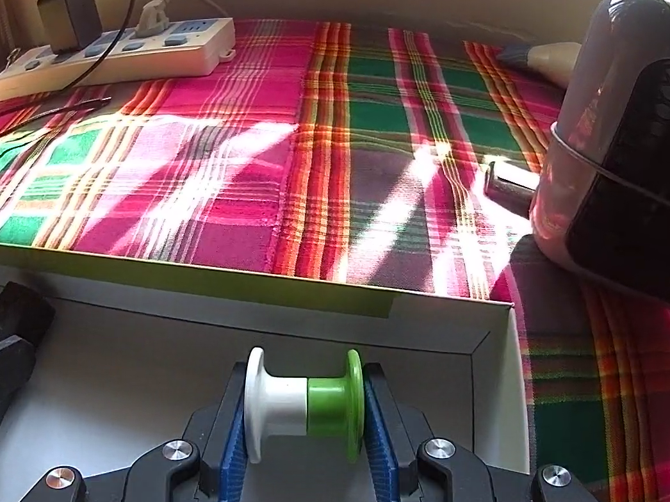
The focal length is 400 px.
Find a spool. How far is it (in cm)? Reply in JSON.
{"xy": [279, 405], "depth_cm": 10.2}
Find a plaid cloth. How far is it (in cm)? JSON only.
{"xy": [336, 151], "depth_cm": 20.3}
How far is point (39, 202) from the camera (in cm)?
18.8
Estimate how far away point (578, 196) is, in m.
0.121
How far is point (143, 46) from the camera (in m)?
0.257
